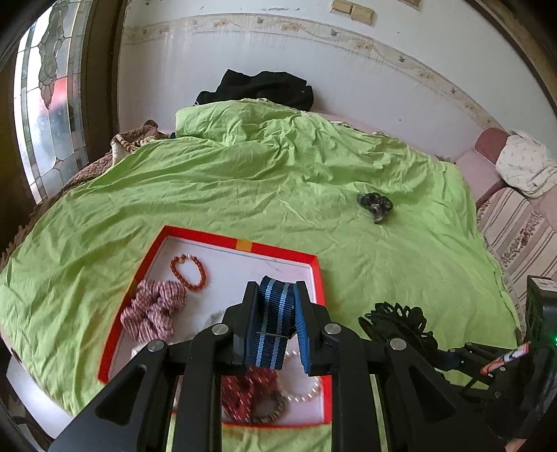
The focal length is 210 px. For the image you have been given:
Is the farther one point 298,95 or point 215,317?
point 298,95

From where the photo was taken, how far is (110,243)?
0.914 feet

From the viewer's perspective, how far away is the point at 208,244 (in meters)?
0.343

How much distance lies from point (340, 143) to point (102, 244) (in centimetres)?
63.1

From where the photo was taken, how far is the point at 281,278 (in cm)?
33.2

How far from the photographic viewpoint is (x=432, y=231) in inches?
21.28

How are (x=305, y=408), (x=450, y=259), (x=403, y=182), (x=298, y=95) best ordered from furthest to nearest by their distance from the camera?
(x=298, y=95)
(x=403, y=182)
(x=450, y=259)
(x=305, y=408)

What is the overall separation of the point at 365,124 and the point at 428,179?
1.206 ft

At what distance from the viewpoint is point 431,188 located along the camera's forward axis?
58.8 centimetres

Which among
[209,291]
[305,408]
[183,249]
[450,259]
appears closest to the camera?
[305,408]

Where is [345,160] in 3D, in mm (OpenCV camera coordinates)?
(198, -209, 575)

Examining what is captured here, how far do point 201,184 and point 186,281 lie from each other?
0.854 ft

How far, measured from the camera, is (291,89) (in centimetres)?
63.8

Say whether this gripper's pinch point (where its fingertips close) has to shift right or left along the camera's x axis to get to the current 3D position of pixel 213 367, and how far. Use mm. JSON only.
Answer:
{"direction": "left", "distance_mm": 19}

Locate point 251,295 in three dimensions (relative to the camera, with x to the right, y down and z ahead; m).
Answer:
(-0.012, 0.030, 0.099)

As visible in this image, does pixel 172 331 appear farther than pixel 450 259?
No

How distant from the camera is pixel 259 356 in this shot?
0.108 m

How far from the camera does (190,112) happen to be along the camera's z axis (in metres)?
0.578

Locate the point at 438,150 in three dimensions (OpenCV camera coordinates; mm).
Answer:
(782, -398, 767)

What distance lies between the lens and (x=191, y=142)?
55.5 cm

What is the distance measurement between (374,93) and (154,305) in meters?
0.974

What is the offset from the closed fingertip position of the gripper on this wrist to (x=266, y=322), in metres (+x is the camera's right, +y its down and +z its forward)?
(-0.006, 0.014, -0.022)

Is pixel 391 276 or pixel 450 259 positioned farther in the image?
pixel 450 259

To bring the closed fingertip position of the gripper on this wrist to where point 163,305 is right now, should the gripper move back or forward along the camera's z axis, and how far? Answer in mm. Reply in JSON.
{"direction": "forward", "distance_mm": 89}

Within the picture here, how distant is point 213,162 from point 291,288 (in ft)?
1.552

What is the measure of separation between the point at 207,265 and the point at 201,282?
0.036 m

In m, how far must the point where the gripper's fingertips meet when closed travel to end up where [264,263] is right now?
0.218
